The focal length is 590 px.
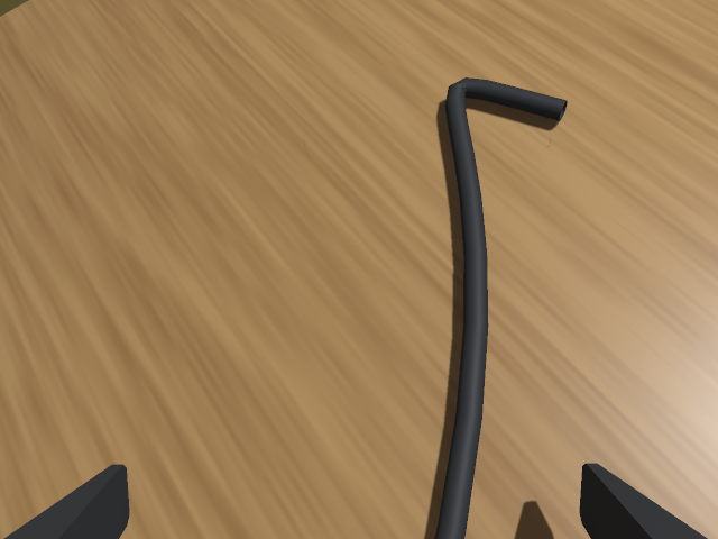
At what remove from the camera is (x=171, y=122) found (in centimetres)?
22.4

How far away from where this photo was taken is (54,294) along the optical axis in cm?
19.4

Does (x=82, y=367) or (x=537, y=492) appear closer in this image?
(x=537, y=492)

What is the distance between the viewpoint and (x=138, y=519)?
154mm

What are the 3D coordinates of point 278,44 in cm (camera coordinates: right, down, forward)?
(-3.2, -8.9, 23.5)

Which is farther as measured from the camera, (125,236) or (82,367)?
(125,236)

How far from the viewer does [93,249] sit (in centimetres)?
20.0

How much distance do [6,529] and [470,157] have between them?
0.17 m

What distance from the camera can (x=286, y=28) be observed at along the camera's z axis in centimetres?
23.9

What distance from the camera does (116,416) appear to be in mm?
169

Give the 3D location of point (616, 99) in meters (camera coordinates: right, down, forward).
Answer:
(0.084, -0.056, 0.193)

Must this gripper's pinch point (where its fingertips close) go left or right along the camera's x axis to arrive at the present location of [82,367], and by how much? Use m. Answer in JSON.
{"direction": "left", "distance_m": 0.083}

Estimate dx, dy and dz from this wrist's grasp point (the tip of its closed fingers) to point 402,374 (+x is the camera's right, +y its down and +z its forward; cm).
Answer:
(1.3, -1.8, 3.5)

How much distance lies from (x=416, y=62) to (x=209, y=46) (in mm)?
87

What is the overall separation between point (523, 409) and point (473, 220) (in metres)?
0.05

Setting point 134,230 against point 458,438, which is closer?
point 458,438

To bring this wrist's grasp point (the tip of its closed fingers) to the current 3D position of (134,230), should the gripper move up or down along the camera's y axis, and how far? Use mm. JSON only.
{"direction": "up", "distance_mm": 60}

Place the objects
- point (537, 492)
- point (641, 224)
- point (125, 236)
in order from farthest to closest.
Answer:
point (125, 236) → point (641, 224) → point (537, 492)

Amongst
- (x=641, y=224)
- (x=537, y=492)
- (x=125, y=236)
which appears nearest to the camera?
(x=537, y=492)

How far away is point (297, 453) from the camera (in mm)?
155

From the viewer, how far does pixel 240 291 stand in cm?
18.2

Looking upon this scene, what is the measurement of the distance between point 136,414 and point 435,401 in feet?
0.28

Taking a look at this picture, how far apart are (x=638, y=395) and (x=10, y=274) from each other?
198 millimetres

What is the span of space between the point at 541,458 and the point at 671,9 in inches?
6.50

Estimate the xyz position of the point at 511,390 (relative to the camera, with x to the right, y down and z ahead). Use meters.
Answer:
(0.040, 0.031, 0.154)

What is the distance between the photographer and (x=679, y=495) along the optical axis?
0.14 metres

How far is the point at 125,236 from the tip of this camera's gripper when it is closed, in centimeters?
12.3
